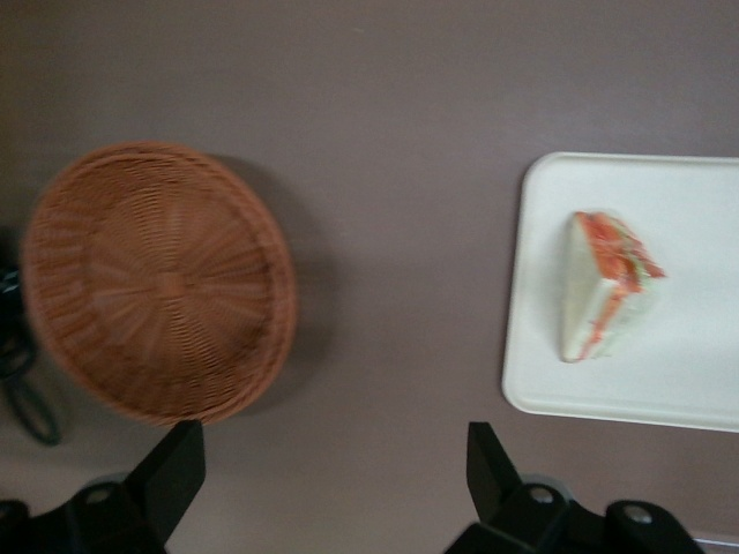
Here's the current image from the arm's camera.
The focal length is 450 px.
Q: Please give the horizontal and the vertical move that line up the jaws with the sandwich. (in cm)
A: right by 19.6; up by 2.0
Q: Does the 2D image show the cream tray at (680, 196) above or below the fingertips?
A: above
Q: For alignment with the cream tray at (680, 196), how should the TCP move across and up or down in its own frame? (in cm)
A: right by 30.4; up by 9.0
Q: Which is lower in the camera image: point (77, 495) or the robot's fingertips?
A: point (77, 495)
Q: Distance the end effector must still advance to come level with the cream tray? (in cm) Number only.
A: 27.2
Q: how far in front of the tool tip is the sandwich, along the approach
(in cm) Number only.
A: 18.9
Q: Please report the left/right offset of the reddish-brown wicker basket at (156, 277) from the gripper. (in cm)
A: left by 22.2
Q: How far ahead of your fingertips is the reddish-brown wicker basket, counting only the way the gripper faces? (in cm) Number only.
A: 33.1
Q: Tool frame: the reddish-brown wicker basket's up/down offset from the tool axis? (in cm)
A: up by 0.4
